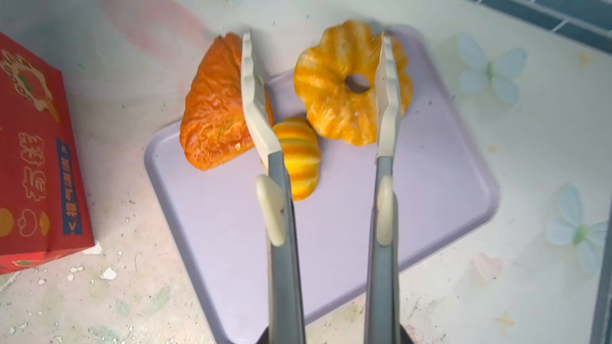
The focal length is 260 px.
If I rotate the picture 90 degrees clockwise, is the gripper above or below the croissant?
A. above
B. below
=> B
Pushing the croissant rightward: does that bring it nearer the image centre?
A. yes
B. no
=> A
